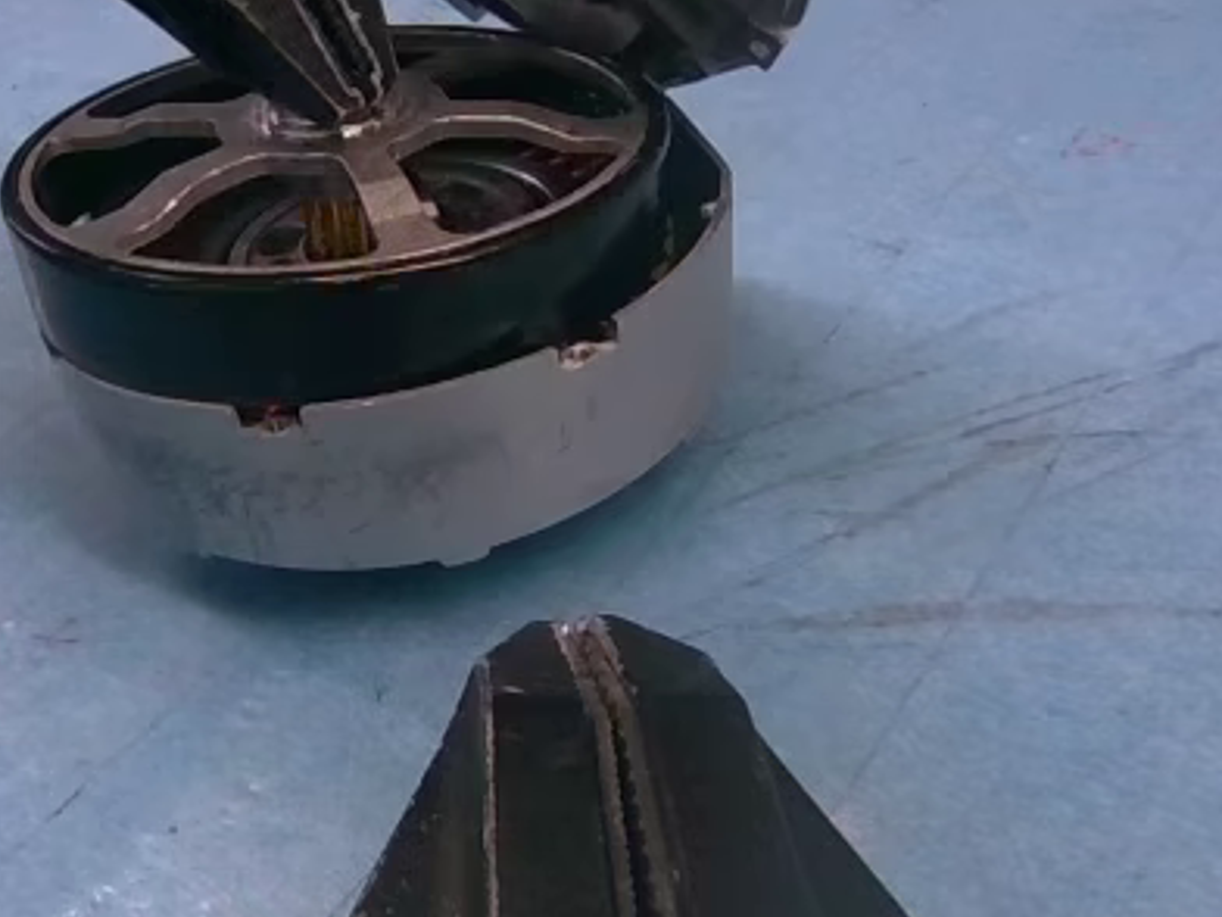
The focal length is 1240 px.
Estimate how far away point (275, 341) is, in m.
0.134
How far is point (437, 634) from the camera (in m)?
0.154
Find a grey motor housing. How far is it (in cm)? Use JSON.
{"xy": [388, 444], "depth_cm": 13.9}
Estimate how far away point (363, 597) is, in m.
0.160
